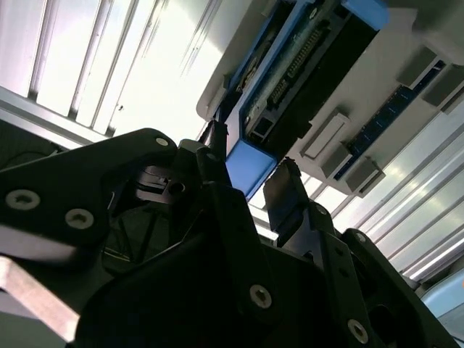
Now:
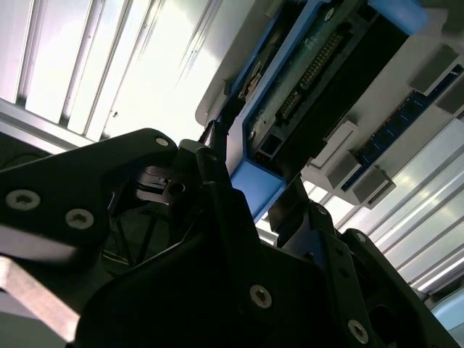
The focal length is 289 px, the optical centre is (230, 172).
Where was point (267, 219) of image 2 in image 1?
[264, 209]
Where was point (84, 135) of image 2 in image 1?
[91, 128]
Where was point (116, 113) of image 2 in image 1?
[121, 107]
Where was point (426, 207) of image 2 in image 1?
[415, 198]
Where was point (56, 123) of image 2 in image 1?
[65, 116]
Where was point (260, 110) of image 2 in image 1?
[255, 98]
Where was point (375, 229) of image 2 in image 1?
[368, 218]
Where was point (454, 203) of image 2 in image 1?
[441, 193]
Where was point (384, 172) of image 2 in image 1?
[375, 163]
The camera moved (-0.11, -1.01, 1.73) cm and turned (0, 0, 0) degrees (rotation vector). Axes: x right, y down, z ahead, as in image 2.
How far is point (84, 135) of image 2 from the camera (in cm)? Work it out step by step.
In image 1: (91, 128)
Lens distortion: small
Without the rotation = (91, 128) rotated by (0, 0, 0) degrees = (91, 128)
Disparity in x = 91 − 84 = 7 px, too small to triangulate
Depth by eye ≈ 28.6 cm
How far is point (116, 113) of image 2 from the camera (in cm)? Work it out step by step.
In image 1: (121, 107)
Lens distortion: small
Without the rotation = (121, 107) rotated by (0, 0, 0) degrees = (121, 107)
Disparity in y = 107 − 113 = -6 px, too small to triangulate
Depth by eye ≈ 27.4 cm
